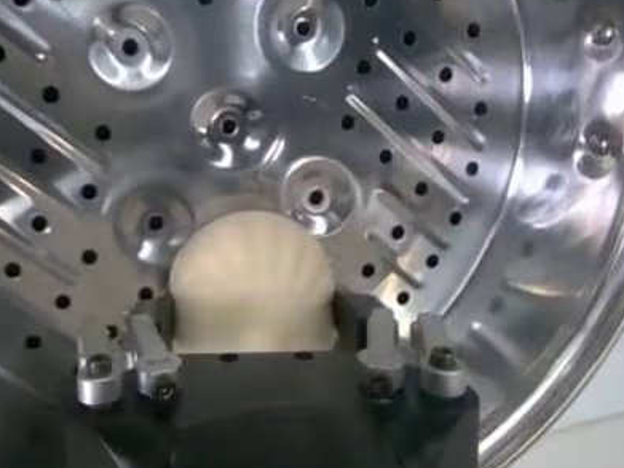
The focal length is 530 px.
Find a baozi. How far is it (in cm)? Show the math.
Location: (254, 281)
Opposite edges: (170, 285), (332, 279)
Apparent size = sqrt((332 - 170)^2 + (285 - 279)^2) = 162 px
True size ≈ 6.8 cm
Distance = focal length * true size / apparent size = 530 * 6.8 / 162 = 22.2 cm
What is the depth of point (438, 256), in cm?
25.8
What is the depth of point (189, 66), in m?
0.216
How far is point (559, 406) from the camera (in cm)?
20.0
